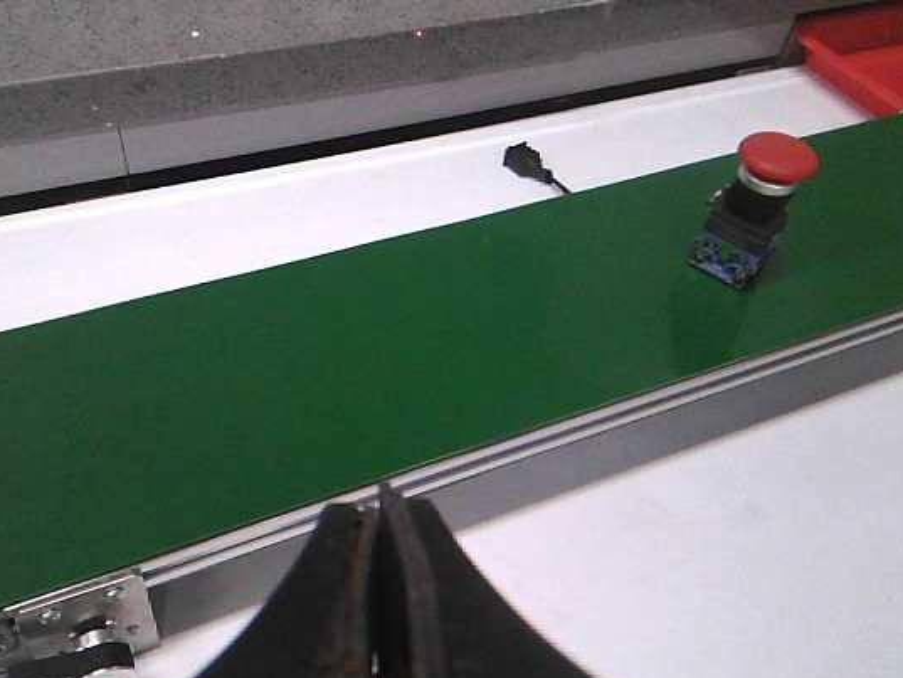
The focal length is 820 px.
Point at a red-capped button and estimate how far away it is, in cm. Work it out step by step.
Location: (777, 158)
Edges: (740, 158), (818, 158)
Size in the image = 818 - 740 = 78 px
Physical size ≈ 3.6 cm
Depth = focal length * physical size / size in the image = 820 * 3.6 / 78 = 37.8 cm
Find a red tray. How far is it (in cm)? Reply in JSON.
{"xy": [860, 46], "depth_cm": 76.6}
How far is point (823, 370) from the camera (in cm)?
46.2
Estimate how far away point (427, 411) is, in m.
0.385
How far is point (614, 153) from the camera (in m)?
0.649
